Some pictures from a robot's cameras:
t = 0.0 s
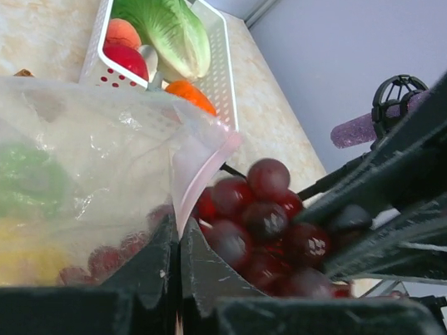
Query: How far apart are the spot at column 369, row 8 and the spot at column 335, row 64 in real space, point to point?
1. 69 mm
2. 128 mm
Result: 2
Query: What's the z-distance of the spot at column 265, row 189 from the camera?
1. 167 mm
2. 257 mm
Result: 1
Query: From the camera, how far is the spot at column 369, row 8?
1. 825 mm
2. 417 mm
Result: 1
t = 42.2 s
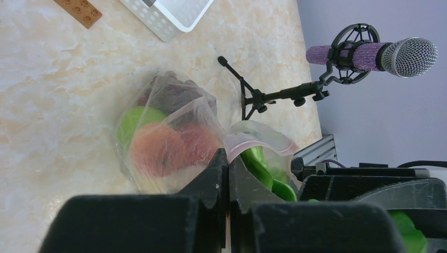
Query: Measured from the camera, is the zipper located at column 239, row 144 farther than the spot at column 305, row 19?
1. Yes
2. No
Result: 2
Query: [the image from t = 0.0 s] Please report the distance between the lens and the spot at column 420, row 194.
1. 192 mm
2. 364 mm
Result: 1
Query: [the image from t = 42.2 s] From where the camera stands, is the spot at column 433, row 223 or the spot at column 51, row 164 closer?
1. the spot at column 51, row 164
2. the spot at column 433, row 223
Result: 2
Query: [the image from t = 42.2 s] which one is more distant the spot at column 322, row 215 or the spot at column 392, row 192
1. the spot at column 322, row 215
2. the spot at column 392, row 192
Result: 2
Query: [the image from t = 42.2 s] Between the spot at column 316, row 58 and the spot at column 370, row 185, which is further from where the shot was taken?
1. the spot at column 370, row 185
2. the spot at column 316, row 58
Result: 2
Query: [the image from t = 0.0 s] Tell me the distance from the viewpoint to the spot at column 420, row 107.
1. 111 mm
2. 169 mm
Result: 2
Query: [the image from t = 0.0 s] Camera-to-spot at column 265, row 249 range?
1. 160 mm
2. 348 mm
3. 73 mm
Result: 1
